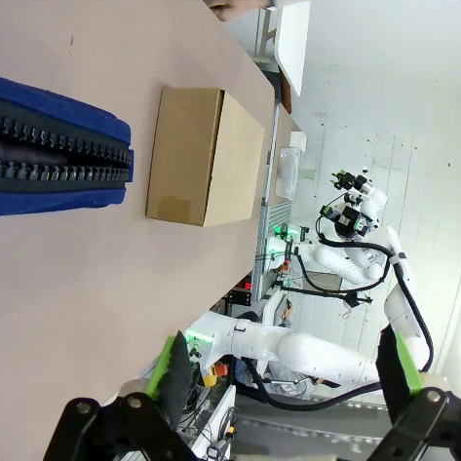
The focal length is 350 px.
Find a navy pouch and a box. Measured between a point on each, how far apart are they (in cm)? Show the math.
Navy pouch: at (32, 149), depth ≈ 15.9 cm
Box: at (208, 138), depth ≈ 42.8 cm
Difference across the image ≈ 9.2 cm
Depth difference = 42.8 − 15.9 = 26.9 cm
Total distance = √(difference across the image² + depth difference²) = √(9.2² + 26.9²) = 28.4 cm
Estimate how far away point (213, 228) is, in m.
0.743
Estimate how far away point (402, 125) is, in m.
3.150
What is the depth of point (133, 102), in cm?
39.0
